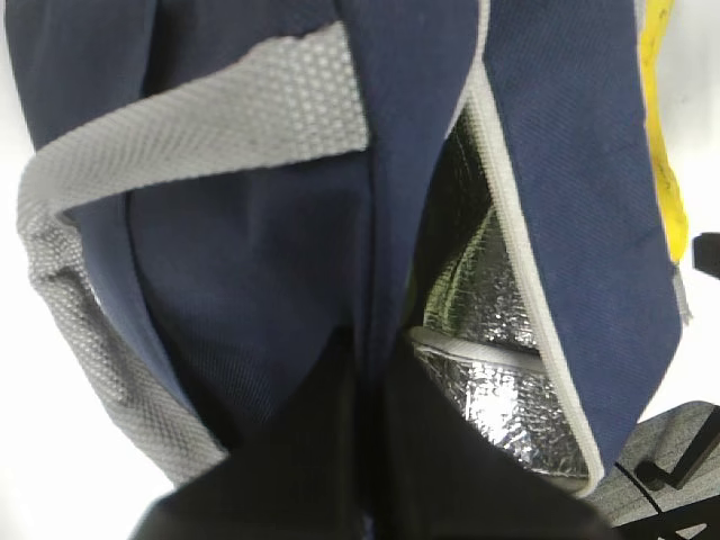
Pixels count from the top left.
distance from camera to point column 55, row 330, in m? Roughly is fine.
Roughly 0.33 meters.
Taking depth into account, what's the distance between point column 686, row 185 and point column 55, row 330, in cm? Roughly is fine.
Looks like 44 centimeters.
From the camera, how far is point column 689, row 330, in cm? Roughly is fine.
It's roughly 44 centimeters from the lens.
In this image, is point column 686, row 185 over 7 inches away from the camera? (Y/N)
Y
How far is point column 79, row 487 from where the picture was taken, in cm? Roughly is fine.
The camera is 35 centimeters from point column 79, row 487.
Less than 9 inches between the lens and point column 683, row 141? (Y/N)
N
